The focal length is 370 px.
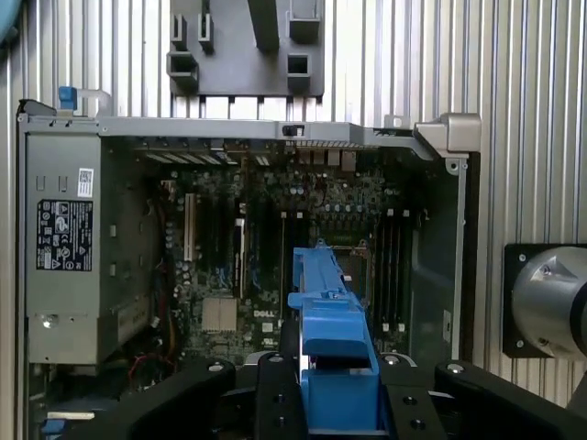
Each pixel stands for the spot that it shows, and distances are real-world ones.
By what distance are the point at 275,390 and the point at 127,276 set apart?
1.093 feet

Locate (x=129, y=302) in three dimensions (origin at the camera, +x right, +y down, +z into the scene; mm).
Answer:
(-179, 84, 395)

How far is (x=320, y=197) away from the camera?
0.476 m

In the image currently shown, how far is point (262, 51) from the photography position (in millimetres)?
483

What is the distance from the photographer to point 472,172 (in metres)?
0.333

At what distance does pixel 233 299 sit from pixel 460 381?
1.300 ft

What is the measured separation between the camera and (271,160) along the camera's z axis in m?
0.436

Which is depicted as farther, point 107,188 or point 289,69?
point 289,69

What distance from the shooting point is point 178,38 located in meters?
0.459

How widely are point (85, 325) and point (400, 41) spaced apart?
511mm

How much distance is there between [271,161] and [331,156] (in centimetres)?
7.5

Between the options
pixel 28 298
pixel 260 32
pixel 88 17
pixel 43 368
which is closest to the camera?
pixel 28 298

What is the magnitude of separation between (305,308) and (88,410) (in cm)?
33.3

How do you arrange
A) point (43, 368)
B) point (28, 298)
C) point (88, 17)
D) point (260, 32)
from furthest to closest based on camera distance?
point (88, 17), point (260, 32), point (43, 368), point (28, 298)

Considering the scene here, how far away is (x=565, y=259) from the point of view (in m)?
0.465

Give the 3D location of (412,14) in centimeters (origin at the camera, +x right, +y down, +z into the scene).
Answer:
(16.5, -29.2, 49.7)

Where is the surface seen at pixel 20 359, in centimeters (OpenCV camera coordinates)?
(-24.9, 12.3, 32.8)

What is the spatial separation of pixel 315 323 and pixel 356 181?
0.378 meters

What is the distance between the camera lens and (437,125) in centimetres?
33.5

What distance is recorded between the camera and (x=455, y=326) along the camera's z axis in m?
0.337

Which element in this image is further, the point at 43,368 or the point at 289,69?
the point at 289,69

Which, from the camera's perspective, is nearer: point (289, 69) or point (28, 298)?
point (28, 298)

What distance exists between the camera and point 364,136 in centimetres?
33.9
